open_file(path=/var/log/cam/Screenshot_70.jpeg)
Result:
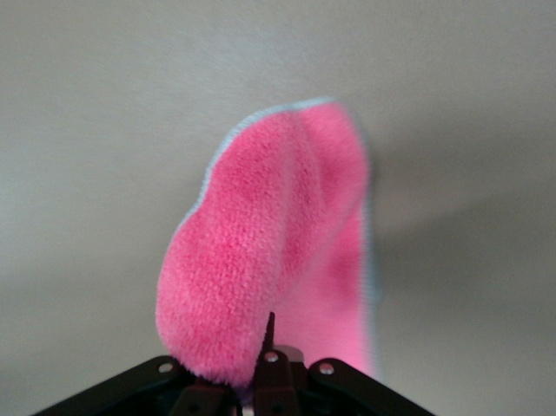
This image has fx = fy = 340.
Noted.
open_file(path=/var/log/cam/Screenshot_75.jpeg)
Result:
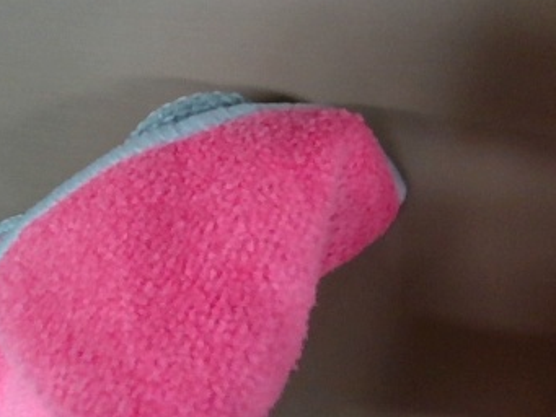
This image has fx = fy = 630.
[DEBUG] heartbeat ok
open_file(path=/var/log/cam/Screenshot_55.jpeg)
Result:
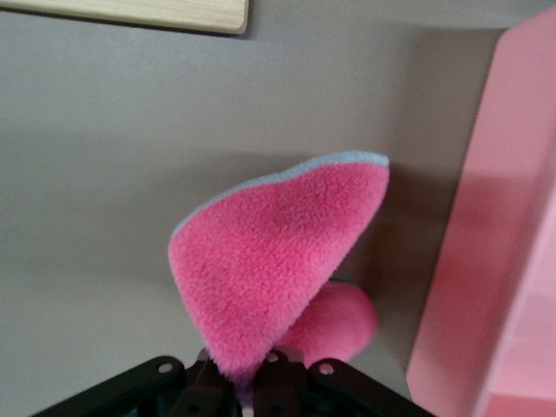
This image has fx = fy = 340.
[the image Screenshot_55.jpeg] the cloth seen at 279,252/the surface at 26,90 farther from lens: The surface at 26,90
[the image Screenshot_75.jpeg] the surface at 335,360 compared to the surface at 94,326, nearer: The surface at 94,326
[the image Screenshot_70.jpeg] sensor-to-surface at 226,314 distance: 4.6 inches
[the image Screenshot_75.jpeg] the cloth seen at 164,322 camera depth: 5.0 inches
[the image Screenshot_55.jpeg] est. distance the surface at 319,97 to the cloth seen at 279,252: 5.5 inches
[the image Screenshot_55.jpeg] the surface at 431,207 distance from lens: 10.0 inches
